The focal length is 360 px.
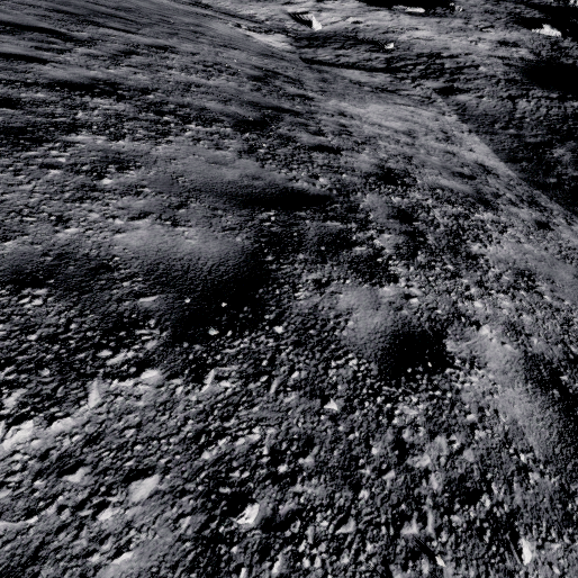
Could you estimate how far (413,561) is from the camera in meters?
1.21

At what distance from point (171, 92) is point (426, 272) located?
465cm

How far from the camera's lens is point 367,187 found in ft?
15.1

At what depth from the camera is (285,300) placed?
2195 mm

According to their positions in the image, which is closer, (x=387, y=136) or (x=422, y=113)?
(x=387, y=136)

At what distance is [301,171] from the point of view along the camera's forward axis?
4332 mm

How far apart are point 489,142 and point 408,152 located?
23.2 feet

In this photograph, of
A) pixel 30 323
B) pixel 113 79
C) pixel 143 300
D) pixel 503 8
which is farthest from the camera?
pixel 503 8

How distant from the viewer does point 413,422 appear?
67.8 inches

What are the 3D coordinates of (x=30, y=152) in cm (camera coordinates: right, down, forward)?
(-196, -103, 272)

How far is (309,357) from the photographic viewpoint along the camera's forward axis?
1868 millimetres

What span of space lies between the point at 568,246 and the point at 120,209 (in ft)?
21.3

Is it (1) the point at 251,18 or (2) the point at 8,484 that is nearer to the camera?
(2) the point at 8,484

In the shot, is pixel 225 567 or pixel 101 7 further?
pixel 101 7

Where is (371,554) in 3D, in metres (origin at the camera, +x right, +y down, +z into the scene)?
(0.28, 0.91, 1.19)

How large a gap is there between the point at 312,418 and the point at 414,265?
79.2 inches

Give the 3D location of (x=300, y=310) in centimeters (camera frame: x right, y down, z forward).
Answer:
(7, 14, 216)

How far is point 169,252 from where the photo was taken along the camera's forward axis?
224cm

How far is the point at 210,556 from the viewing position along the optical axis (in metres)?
1.05

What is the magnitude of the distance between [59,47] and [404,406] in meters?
6.93

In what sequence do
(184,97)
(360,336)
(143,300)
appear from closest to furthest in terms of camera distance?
(143,300)
(360,336)
(184,97)

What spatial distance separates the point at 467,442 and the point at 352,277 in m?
1.32

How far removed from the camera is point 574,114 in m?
17.0
